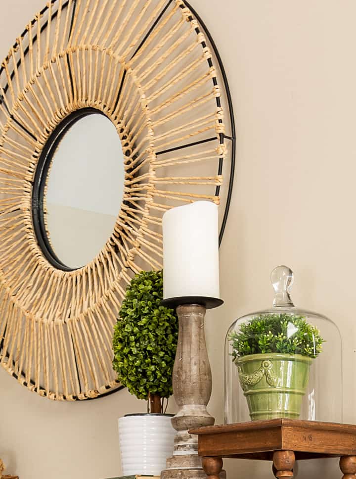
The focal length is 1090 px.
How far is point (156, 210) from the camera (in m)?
2.21
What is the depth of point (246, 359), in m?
1.69
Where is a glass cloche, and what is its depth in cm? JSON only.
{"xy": [283, 362], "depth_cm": 165.7}
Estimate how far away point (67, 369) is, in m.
2.32
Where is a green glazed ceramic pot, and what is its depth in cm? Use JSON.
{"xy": [274, 383], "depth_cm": 165.6}
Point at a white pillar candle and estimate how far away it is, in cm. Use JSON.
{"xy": [191, 251], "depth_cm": 183.1}
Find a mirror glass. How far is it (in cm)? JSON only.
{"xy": [84, 190], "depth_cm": 238.9}
